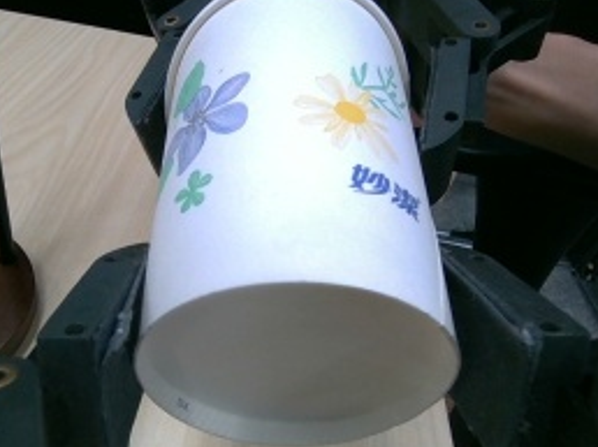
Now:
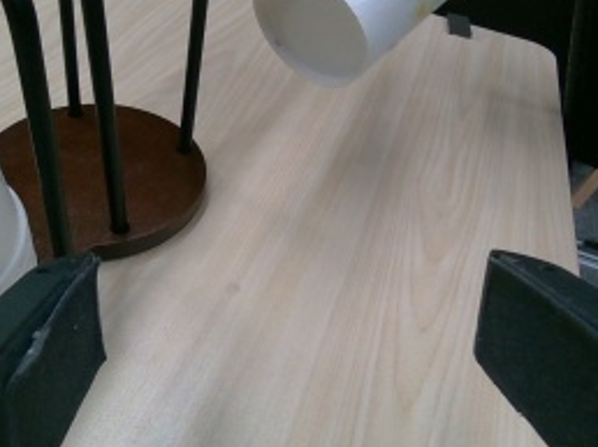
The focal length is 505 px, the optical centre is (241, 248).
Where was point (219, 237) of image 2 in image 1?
hidden
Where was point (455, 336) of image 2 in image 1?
hidden
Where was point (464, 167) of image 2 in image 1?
hidden
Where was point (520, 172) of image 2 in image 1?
hidden
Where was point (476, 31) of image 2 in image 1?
hidden
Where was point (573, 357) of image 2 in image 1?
on the gripper
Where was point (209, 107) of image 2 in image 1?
[39, 197]
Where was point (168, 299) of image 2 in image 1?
out of view
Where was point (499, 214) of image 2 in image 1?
hidden
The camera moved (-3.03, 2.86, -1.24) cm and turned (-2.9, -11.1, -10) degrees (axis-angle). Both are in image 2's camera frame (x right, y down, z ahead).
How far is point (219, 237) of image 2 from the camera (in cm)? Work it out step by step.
In image 1: hidden, so can't triangulate
Depth by eye ≈ 23.5 cm
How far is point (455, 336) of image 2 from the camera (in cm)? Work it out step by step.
In image 1: hidden, so can't triangulate
Depth by eye ≈ 21.2 cm
